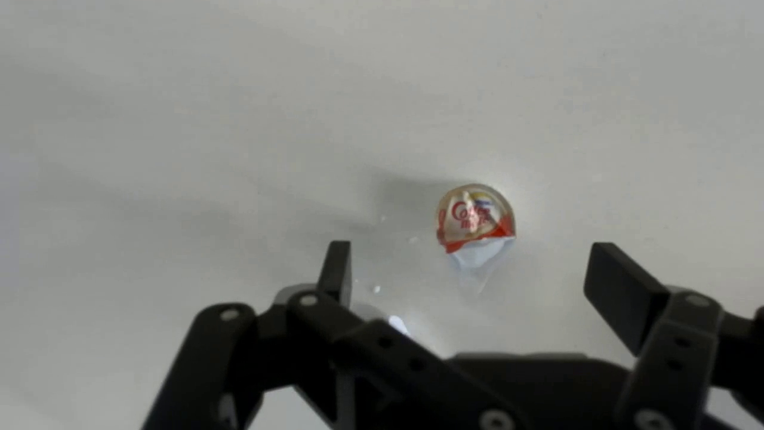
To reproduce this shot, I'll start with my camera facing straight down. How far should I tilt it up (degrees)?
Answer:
21 deg.
